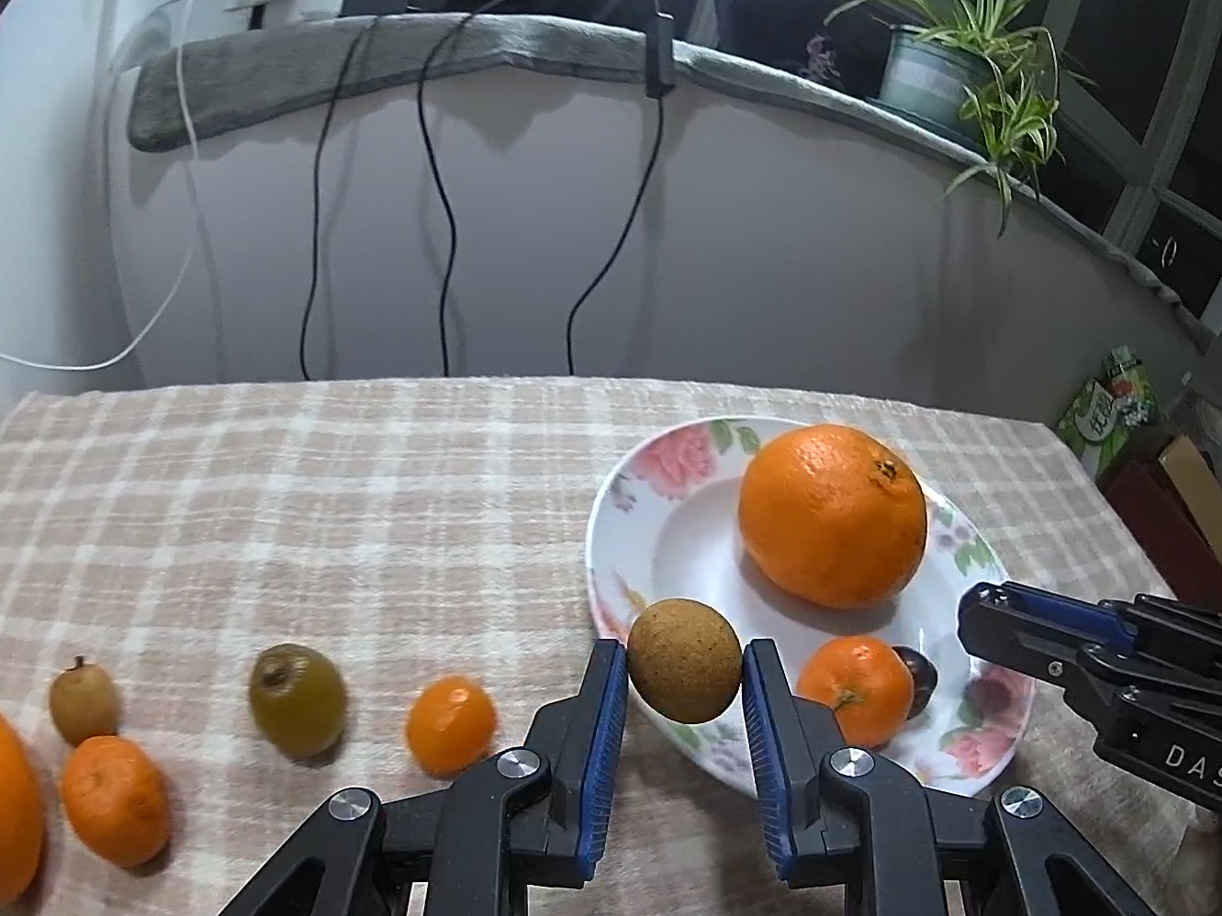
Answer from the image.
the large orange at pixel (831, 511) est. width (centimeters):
6.9
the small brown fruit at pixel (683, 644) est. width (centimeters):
2.3
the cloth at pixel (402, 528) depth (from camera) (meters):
0.197
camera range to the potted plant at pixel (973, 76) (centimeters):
37.2
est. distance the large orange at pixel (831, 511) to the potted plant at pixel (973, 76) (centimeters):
51.8
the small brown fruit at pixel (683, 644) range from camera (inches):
4.3
